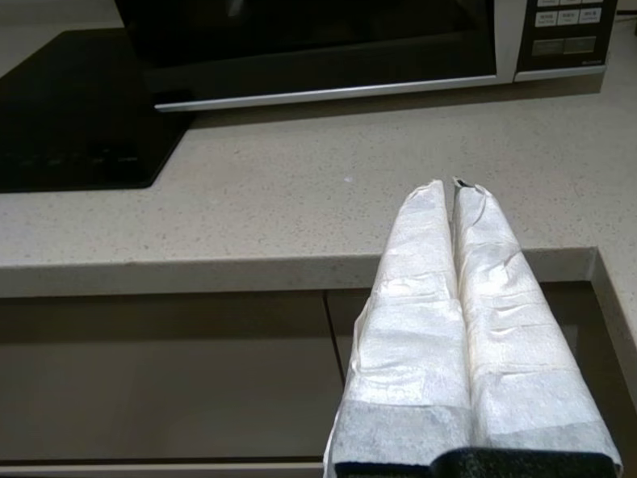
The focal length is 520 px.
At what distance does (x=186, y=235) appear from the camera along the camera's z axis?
1.540 ft

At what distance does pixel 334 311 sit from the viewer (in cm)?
49.0

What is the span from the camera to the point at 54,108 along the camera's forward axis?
0.688 metres

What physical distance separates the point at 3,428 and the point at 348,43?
2.093ft

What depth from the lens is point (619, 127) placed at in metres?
0.492

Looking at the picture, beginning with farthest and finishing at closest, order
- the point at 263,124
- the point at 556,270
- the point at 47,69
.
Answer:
the point at 47,69 > the point at 263,124 > the point at 556,270

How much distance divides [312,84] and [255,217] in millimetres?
174

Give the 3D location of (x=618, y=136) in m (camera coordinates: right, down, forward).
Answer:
(0.302, -0.103, 0.481)

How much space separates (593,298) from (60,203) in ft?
1.634

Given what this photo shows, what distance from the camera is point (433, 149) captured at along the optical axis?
1.677ft

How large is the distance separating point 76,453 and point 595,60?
821 millimetres

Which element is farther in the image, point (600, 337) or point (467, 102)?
point (467, 102)

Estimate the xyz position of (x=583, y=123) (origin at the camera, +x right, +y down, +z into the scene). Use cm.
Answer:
(27.9, -12.2, 51.0)

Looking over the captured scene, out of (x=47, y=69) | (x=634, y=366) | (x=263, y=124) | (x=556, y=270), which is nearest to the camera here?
(x=634, y=366)

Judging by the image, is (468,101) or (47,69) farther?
(47,69)

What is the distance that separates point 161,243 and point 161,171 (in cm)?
11.3

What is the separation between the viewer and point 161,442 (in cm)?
71.6

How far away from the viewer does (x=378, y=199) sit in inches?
18.36

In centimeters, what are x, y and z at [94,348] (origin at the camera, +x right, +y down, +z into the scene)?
(-22.5, 11.1, 57.0)

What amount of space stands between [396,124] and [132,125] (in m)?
0.301

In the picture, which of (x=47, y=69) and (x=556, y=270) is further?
(x=47, y=69)

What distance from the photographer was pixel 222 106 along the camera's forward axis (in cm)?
57.7

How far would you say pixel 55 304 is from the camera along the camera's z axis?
525mm
